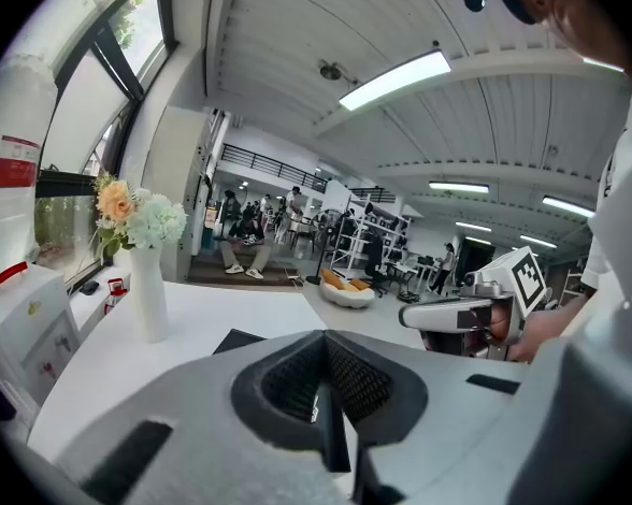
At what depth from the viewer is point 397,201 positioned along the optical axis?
14.861ft

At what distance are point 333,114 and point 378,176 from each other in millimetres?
2240

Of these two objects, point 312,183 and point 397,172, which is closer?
point 397,172

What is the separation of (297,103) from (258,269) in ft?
9.083

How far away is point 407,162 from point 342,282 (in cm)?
288.9

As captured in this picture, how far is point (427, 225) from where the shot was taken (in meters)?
4.697

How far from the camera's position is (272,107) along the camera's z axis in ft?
7.386

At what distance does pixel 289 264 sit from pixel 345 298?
4.541ft

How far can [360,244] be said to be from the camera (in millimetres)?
3711

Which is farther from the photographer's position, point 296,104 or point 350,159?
point 350,159

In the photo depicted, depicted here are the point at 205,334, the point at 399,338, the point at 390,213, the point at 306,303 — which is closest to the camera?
the point at 205,334

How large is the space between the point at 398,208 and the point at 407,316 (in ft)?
17.016

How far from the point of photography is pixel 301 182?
501.3 centimetres

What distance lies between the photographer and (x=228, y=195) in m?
3.386

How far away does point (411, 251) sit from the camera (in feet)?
16.052

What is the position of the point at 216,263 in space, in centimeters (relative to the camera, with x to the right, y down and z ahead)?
(-152.0, 17.6, 227.2)

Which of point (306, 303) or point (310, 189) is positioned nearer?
point (306, 303)

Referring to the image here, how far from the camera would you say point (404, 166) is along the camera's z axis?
306.0 centimetres

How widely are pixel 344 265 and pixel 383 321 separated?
1.972m

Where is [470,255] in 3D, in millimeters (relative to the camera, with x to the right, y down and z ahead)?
(5200, 110, 4208)

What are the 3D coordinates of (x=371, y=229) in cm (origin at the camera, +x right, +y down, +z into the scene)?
(135.9, -56.9, 383.1)

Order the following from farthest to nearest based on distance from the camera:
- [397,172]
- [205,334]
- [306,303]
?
[397,172] → [306,303] → [205,334]

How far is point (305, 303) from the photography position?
2.372 feet
